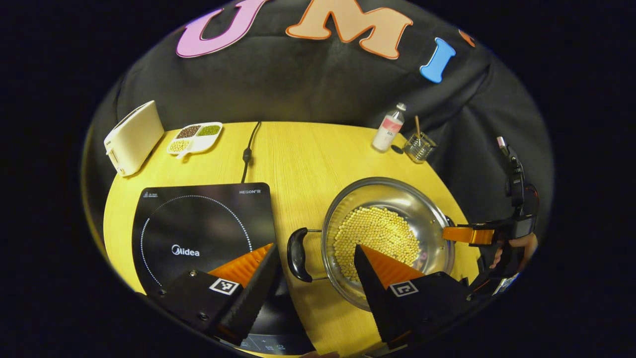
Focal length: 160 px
- the black induction cooktop at x=198, y=219 distance from viewpoint: 168 millimetres
- measured distance point x=257, y=206 to the steel pot at x=397, y=196: 246 millimetres
- the small bottle at x=389, y=130 depth from viewpoint: 397 millimetres
